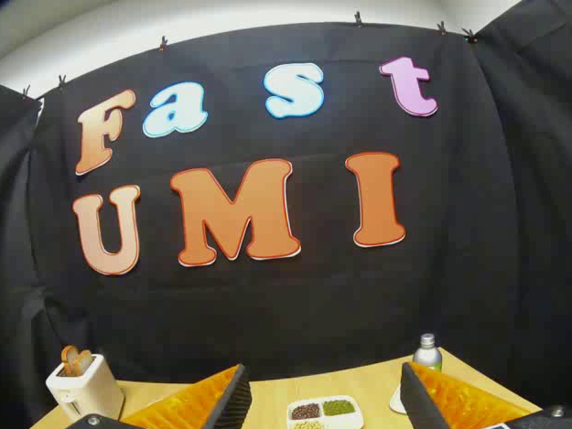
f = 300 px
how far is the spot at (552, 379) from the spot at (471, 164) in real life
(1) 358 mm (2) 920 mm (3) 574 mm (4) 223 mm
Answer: (2) 920 mm
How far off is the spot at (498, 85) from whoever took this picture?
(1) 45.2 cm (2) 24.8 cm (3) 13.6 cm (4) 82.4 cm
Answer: (4) 82.4 cm
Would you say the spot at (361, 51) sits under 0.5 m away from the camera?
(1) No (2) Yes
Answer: (1) No
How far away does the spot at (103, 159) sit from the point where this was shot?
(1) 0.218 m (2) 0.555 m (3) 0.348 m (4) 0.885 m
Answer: (4) 0.885 m
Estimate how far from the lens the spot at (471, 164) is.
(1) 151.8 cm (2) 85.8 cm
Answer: (2) 85.8 cm
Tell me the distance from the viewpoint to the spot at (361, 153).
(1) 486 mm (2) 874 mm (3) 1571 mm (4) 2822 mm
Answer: (2) 874 mm
